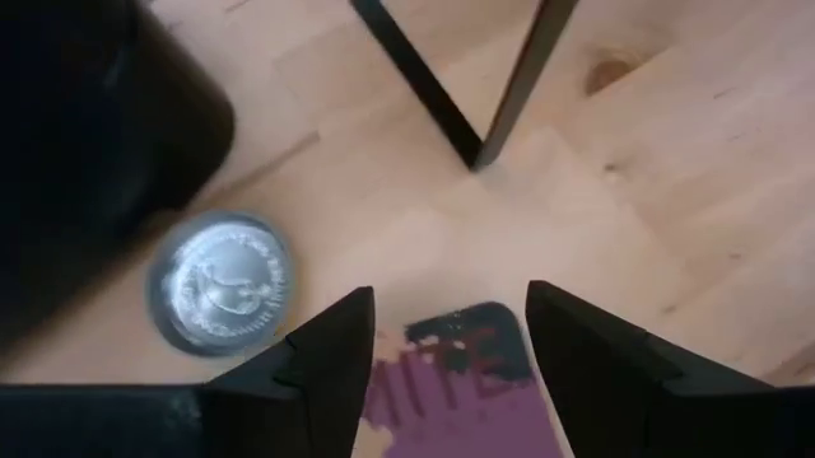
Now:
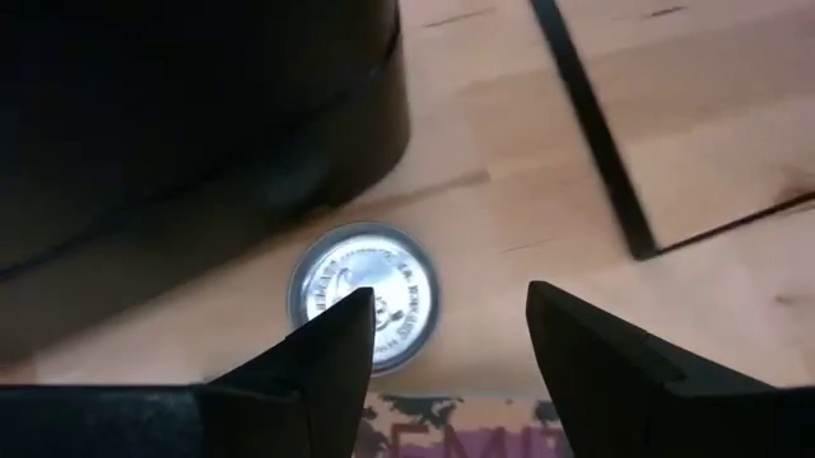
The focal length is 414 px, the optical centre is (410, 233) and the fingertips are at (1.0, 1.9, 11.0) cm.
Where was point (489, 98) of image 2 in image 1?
[304, 62]
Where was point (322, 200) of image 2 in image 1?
[153, 204]
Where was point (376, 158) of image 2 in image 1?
[201, 149]
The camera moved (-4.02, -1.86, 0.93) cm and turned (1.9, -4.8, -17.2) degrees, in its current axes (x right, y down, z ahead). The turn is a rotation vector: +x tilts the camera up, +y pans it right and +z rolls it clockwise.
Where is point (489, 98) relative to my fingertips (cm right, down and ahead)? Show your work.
In image 1: (304, 62)
Lens distortion: small
Corrected for the turn = (304, 62) rotated by (-1.9, 4.8, 17.2) degrees = (392, 62)
Shift in x = 392 - 489 = -97 px
Pixels from centre = 392 - 410 = -18 px
Depth = (focal length * move right - pixels from centre * move ahead) / shift = (414 * (-4.02) - (-18) * 0.93) / (-97) = (-1664.28 - (-16.74)) / (-97) = -1647.54 / (-97) = 17.0 cm
Right of the camera = (x - centre x) * depth / focal length = (489 - 410) * 17.0 / 414 = 3.2 cm
Down from the camera = (y - centre y) * depth / focal length = (98 - 233) * 17.0 / 414 = -5.5 cm
Offset = (right, down, depth) - fingertips = (3.2, -5.5, 17.0) - (1.0, 1.9, 11.0) = (2.2, -7.4, 6.0) cm
Would the fingertips close on that exact spot? no
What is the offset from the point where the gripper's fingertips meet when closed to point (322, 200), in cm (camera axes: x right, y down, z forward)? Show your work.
In image 1: (153, 204)
Lens distortion: small
Corrected for the turn = (153, 204) rotated by (-1.9, 4.8, 17.2) degrees = (216, 153)
Shift in x = 216 - 322 = -106 px
Pixels from centre = 216 - 410 = -194 px
Depth = (focal length * move right - pixels from centre * move ahead) / shift = (414 * (-4.02) - (-194) * 0.93) / (-106) = (-1664.28 - (-180.42)) / (-106) = -1483.86 / (-106) = 14.0 cm
Right of the camera = (x - centre x) * depth / focal length = (322 - 410) * 14.0 / 414 = -3.0 cm
Down from the camera = (y - centre y) * depth / focal length = (200 - 233) * 14.0 / 414 = -1.1 cm
Offset = (right, down, depth) - fingertips = (-3.0, -1.1, 14.0) - (1.0, 1.9, 11.0) = (-4.0, -3.0, 3.0) cm
Would the fingertips close on that exact spot? no
